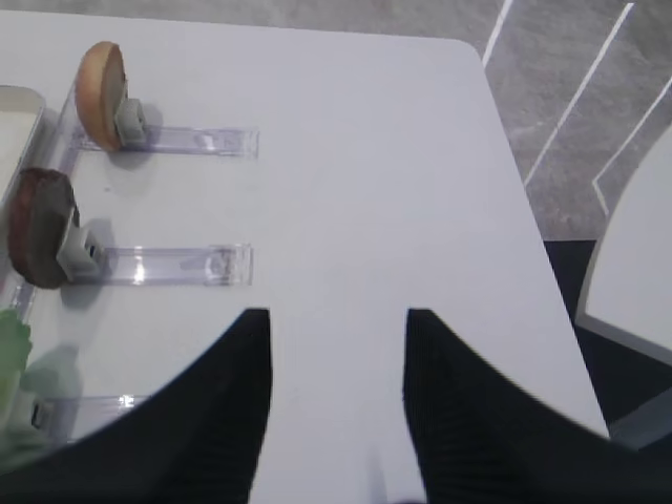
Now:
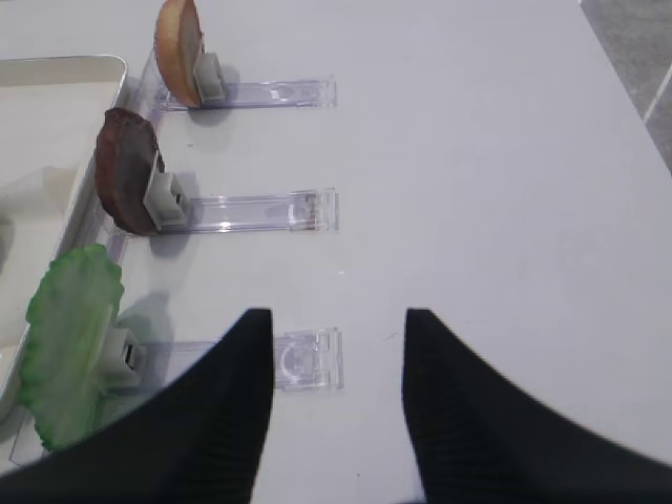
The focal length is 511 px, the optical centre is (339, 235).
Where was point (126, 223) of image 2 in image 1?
[37, 281]
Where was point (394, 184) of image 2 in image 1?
[305, 242]
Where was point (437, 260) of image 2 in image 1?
[339, 320]
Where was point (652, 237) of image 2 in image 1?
[521, 305]
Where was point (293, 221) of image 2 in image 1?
[208, 275]
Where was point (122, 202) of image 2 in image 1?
[34, 263]
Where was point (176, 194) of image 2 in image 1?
[90, 247]
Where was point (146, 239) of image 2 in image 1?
[56, 291]
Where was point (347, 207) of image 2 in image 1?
[260, 263]
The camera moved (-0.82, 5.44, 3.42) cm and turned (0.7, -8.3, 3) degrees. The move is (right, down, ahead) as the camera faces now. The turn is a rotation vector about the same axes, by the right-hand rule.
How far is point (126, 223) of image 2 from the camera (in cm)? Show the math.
In image 1: (37, 281)
Lens distortion: small
With the camera's turn undone = (37, 281) rotated by (-0.7, 8.3, -3) degrees = (132, 297)
Parallax in y = 297 - 223 = 74 px
Pixels from centre = 297 - 235 = 62 px
Depth = (focal length × move down - pixels from centre × move ahead) / parallax = (511 × 5.44 - 62 × 3.42) / 74 = (2779.84 - 212.04) / 74 = 2567.8 / 74 = 34.7 cm
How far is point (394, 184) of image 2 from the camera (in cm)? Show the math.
In image 1: (305, 242)
Lens distortion: small
With the camera's turn undone = (305, 242) rotated by (-0.7, 8.3, -3) degrees = (380, 248)
Parallax in y = 248 - 184 = 64 px
Pixels from centre = 248 - 235 = 13 px
Depth = (focal length × move down - pixels from centre × move ahead) / parallax = (511 × 5.44 - 13 × 3.42) / 64 = (2779.84 - 44.46) / 64 = 2735.38 / 64 = 42.7 cm
